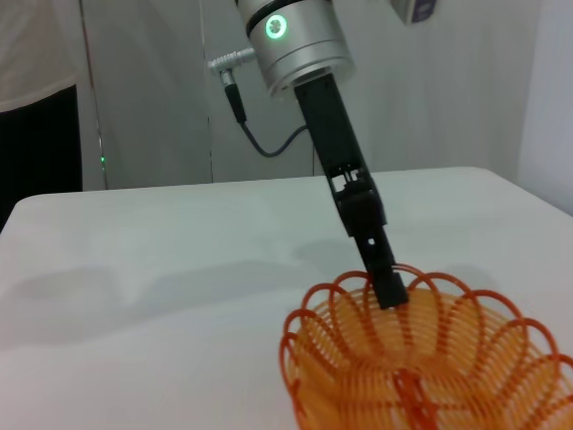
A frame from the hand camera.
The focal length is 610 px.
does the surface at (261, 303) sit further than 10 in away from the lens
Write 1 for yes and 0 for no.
1

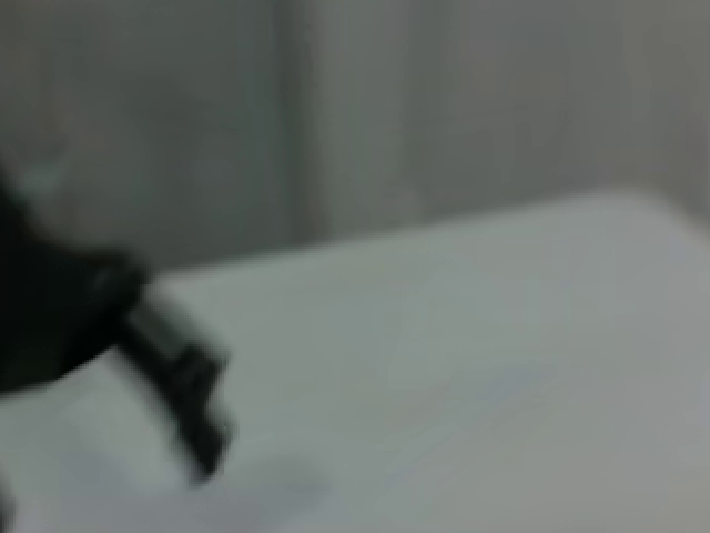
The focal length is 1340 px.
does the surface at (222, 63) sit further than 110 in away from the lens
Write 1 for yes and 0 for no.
0

